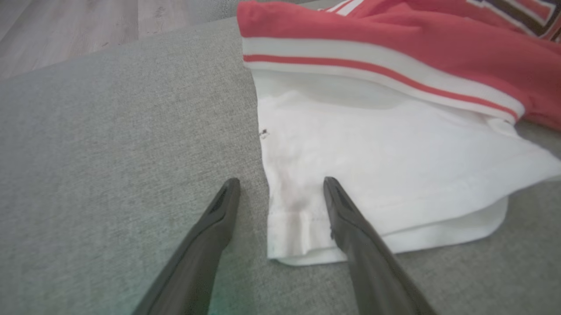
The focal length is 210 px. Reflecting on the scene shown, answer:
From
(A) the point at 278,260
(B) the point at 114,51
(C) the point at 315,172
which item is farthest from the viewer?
(B) the point at 114,51

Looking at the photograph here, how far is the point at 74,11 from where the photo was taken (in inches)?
44.92

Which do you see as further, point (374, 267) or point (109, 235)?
point (109, 235)

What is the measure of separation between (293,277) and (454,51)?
0.439 ft

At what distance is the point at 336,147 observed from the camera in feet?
0.367

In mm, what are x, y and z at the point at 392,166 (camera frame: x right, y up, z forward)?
(55, 0, 104)

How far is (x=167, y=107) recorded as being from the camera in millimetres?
135

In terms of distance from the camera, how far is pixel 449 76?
4.50 inches

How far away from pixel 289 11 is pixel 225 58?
7.4 cm

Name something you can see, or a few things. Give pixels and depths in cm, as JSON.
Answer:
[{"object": "sleeve hem", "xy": [294, 219], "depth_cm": 9.1}]

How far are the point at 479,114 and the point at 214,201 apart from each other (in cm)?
14.5

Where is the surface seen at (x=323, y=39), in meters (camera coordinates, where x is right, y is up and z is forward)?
(0.023, 0.067, 0.111)

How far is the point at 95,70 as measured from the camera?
6.85 inches

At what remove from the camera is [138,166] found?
11.0cm

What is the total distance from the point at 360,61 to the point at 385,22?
0.024m

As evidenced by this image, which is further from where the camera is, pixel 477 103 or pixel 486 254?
pixel 477 103

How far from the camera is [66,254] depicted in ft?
0.287

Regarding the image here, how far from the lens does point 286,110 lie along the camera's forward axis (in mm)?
127
